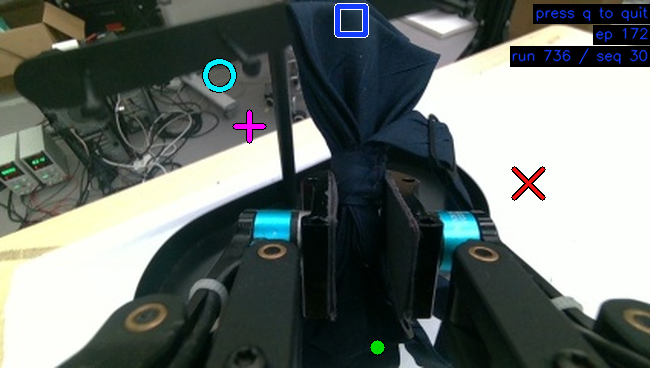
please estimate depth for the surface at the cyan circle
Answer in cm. 200.1
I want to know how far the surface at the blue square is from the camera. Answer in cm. 8.3
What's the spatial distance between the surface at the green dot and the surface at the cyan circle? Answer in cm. 213.5
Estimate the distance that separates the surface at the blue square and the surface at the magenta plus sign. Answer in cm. 158.0
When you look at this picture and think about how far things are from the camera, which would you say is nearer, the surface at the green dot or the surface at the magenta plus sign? surface at the green dot
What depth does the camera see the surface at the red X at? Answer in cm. 34.3
